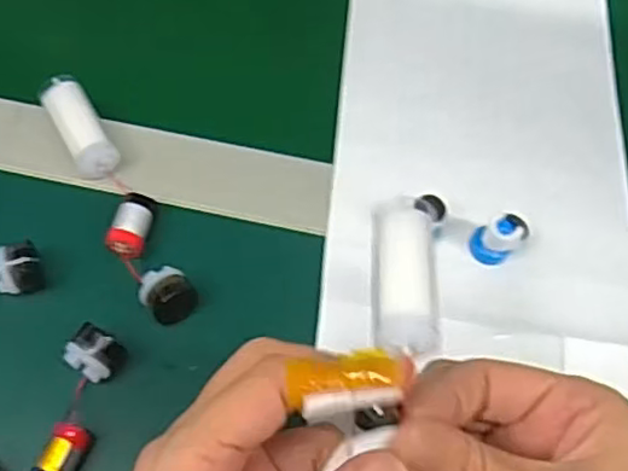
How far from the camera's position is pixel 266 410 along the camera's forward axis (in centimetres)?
23.4

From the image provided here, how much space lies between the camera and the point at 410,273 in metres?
0.26

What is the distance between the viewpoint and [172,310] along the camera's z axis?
0.33 metres

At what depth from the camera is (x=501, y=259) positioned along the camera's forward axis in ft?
1.24

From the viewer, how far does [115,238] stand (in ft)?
1.12

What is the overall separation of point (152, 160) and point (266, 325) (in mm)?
103

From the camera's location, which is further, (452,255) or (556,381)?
(452,255)

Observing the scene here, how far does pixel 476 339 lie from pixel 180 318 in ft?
0.44

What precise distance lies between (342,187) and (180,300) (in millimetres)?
103

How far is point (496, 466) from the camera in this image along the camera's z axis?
0.789 feet

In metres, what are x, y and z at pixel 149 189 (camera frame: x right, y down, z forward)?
(-0.081, -0.023, 0.369)

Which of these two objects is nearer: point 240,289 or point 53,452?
point 53,452

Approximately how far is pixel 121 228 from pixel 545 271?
20.3 cm

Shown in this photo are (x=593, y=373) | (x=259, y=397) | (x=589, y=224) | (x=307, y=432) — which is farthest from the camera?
(x=589, y=224)

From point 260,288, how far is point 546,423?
0.468 ft

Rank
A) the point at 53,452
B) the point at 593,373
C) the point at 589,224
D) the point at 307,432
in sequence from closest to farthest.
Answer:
the point at 307,432, the point at 53,452, the point at 593,373, the point at 589,224

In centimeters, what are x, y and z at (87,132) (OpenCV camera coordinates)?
(-10.9, -5.0, 35.7)

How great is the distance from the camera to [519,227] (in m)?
0.36

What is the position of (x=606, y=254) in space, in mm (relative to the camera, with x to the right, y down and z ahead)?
(142, 9, 385)

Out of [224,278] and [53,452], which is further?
[224,278]

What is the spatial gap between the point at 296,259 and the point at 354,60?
0.13 metres

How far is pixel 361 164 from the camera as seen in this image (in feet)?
1.28

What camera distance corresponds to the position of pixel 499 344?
35.4 cm
